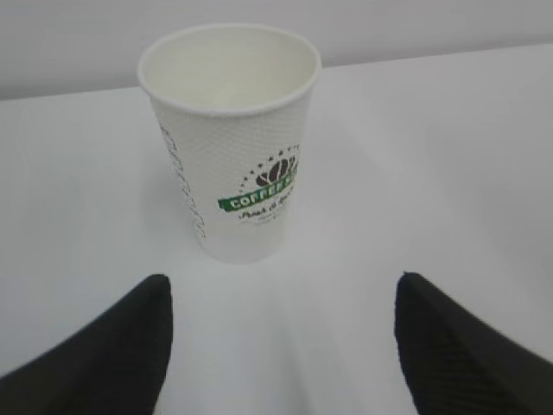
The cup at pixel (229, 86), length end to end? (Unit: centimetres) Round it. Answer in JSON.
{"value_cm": 12}
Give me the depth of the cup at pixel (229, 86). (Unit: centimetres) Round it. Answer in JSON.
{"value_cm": 25}
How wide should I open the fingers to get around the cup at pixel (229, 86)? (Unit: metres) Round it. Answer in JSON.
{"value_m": 0.07}
